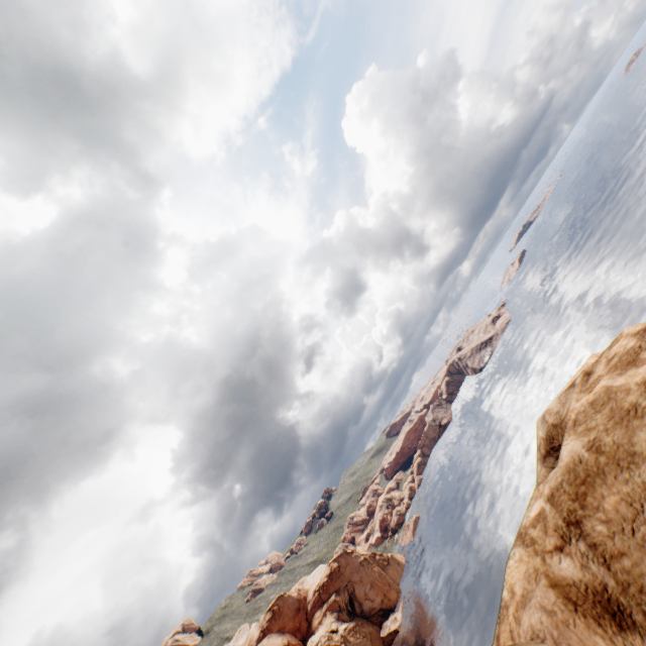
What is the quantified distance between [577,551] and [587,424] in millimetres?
1266

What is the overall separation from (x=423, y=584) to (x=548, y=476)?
99.9m

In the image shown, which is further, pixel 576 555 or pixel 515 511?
pixel 515 511

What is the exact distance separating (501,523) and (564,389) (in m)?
74.6

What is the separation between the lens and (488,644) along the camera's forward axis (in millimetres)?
47375

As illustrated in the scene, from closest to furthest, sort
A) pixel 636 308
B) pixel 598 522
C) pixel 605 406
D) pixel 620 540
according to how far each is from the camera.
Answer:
pixel 620 540 → pixel 598 522 → pixel 605 406 → pixel 636 308

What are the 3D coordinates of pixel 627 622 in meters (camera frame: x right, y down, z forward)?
(2.35, 2.31, 2.50)

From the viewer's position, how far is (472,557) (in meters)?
64.4

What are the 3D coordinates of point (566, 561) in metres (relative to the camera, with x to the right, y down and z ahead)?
(2.34, 2.29, 3.10)

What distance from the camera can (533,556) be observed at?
3492 millimetres

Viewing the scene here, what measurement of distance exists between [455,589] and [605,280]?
76.5 meters

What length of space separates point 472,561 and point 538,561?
262 feet

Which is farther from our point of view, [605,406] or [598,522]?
[605,406]

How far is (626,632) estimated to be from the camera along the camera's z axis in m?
2.48

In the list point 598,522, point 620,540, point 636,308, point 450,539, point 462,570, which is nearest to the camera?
point 620,540

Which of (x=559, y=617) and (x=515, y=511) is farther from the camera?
(x=515, y=511)

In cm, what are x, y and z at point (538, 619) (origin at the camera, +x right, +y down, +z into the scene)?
(201, 277, 302)

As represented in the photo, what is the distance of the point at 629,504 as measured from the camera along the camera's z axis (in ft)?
9.25

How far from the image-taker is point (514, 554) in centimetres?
387

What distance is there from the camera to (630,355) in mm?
3361

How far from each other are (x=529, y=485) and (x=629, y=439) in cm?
7302

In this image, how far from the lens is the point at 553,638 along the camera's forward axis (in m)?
2.83

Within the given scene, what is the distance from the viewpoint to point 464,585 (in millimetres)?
61625
